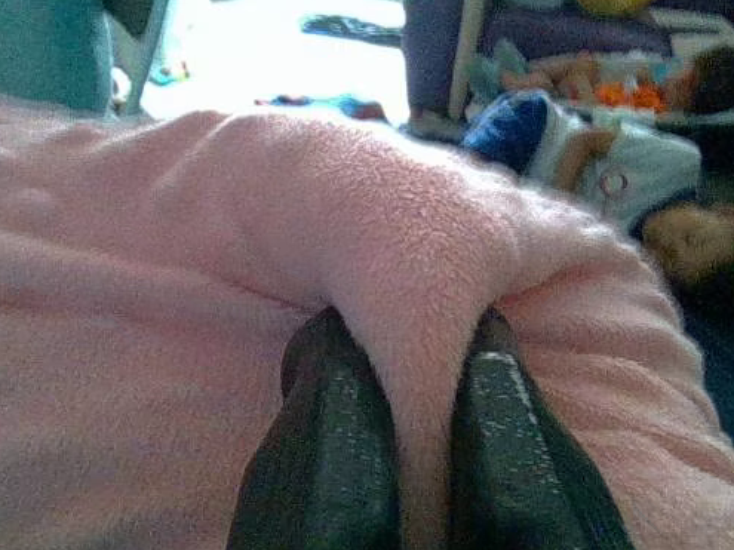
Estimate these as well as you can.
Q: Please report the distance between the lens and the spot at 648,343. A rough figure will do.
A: 0.12 m
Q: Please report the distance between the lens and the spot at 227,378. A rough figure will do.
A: 0.10 m
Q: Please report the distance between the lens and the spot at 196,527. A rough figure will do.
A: 0.08 m
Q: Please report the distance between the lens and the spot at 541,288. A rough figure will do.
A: 0.12 m
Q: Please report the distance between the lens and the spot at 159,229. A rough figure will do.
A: 0.12 m
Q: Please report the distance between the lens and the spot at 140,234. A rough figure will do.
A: 0.12 m
